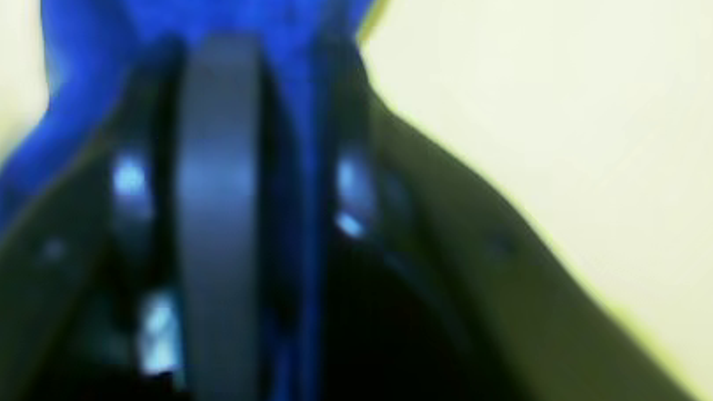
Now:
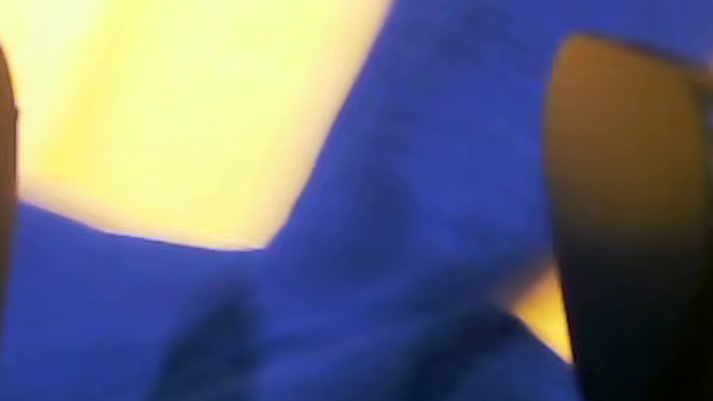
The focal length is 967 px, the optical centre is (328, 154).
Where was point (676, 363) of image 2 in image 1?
on the gripper
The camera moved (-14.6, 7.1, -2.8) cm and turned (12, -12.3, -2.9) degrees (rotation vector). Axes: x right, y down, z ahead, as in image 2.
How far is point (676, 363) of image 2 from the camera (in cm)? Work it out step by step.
In image 1: it moves with the camera, so can't triangulate
Depth: about 8.2 cm
